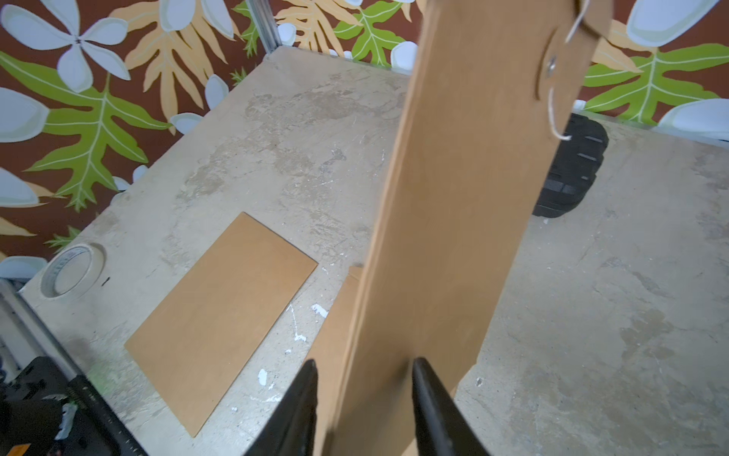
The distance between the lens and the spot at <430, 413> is 7 centimetres.
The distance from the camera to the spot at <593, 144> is 34 centimetres.
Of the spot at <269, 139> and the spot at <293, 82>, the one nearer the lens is the spot at <269, 139>.
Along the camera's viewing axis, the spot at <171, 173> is 51 centimetres out.
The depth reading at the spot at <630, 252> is 33 centimetres.
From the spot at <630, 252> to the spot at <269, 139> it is 60 centimetres.
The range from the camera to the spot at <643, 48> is 37 centimetres.
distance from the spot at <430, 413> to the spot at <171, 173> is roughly 62 centimetres
